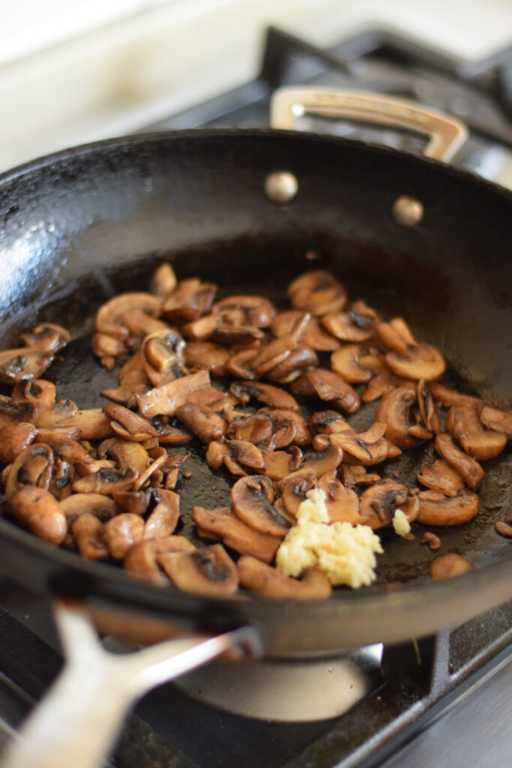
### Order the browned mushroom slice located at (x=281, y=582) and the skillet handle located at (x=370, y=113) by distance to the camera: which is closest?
browned mushroom slice

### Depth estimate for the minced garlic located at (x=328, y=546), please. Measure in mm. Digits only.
477

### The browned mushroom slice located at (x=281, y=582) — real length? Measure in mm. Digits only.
39

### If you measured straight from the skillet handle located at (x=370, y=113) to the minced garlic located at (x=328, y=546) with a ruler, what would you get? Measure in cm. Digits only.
29.0

